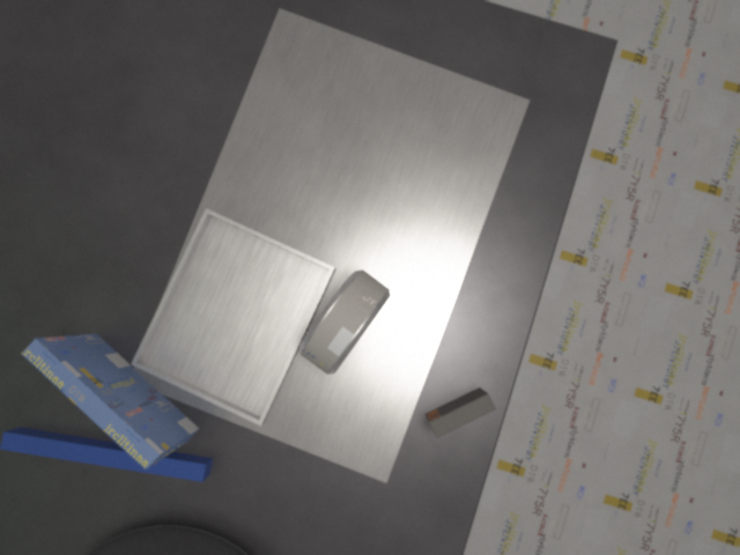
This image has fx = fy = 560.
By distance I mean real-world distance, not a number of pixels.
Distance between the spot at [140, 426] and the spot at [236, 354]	10.1cm
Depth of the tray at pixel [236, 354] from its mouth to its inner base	1.3cm
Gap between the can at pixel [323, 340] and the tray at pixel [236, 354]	0.6cm
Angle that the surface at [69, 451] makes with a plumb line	90 degrees
